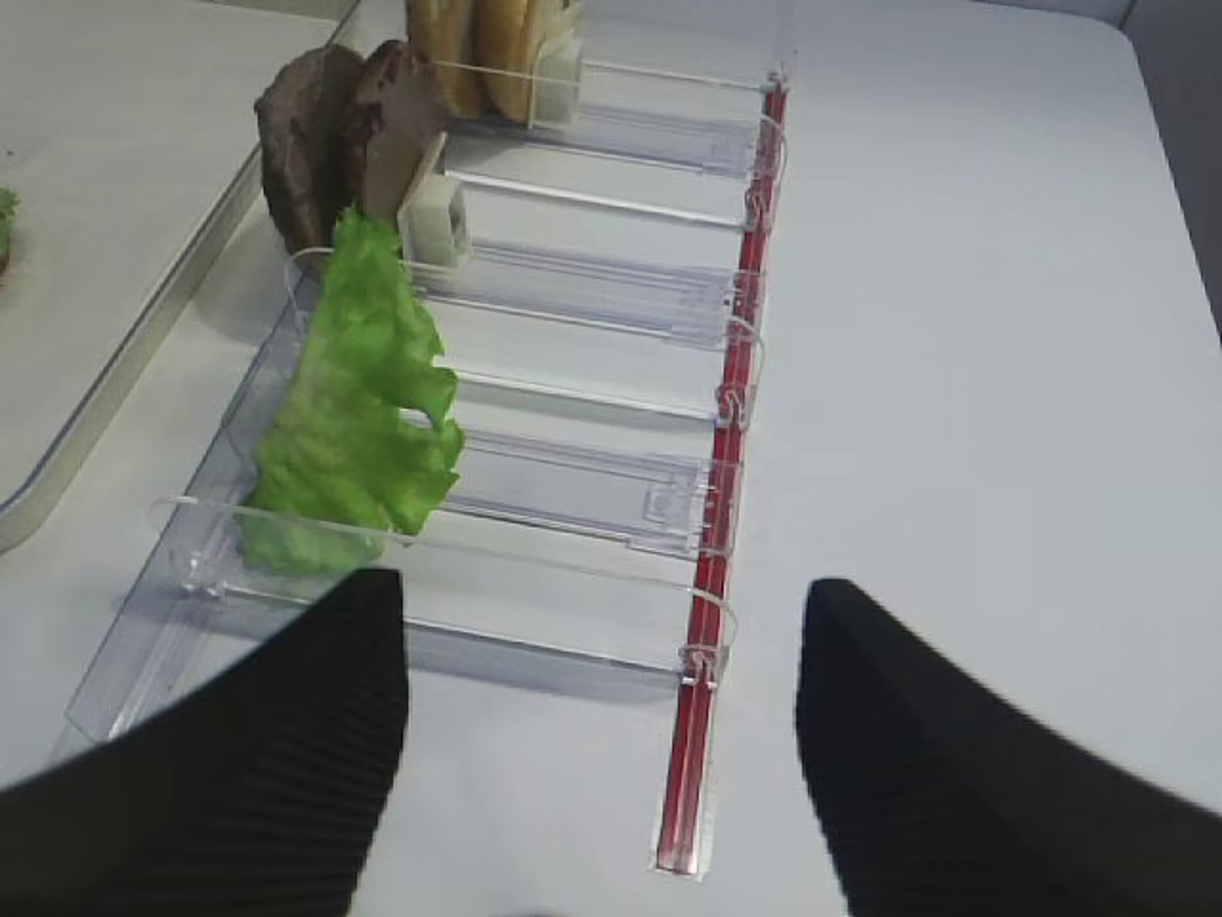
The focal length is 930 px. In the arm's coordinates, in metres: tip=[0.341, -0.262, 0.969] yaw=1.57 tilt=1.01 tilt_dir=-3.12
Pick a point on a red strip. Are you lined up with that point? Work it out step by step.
Red strip: at (722, 480)
Where the gripper would land if lowered straight down: (625, 882)
Offset right in the picture ≈ 0.036 m
Offset up in the picture ≈ 0.136 m
Picture right, in the arm's axes = (cos(yaw), sin(yaw)) = (cos(1.57), sin(1.57)) = (0.001, 1.000)
Picture up, in the arm's axes = (-sin(yaw), cos(yaw)) = (-1.000, 0.001)
Move = offset right × picture right + offset up × picture up = 0.036 × (0.001, 1.000) + 0.136 × (-1.000, 0.001) = (-0.136, 0.036) m
Target = tip + move = (0.341, -0.262) + (-0.136, 0.036) = (0.205, -0.226) m
Distance to move = √((-0.136)² + 0.036²) = 0.141 m
Lined up (within 0.02 m)? 0.141 ≥ 0.02, so no
